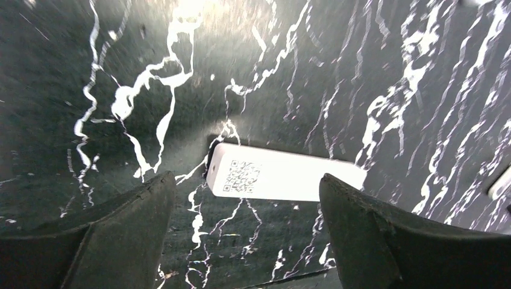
how far ahead of the gripper tips is the white remote near (252,173) along its axis
(Unit: cm)
Answer:
2.6 cm
For alignment with the white remote near (252,173), what lateral step should the arm take? (Unit: cm)
Answer:
right 0.4 cm
